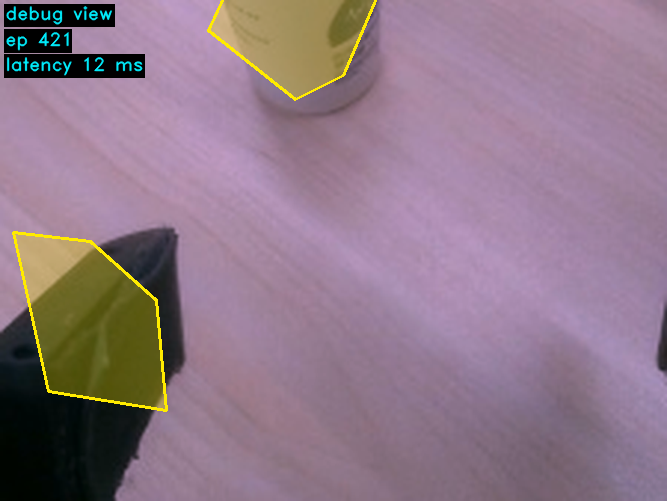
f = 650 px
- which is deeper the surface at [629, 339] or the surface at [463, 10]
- The surface at [463, 10].
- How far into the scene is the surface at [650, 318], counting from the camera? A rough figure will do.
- Roughly 12 centimetres.
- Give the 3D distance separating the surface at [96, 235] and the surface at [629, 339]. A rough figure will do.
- Roughly 11 centimetres.
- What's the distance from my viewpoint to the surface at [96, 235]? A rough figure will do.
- Roughly 14 centimetres.
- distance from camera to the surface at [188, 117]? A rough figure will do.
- Roughly 15 centimetres.
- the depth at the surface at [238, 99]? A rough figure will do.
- Roughly 15 centimetres.
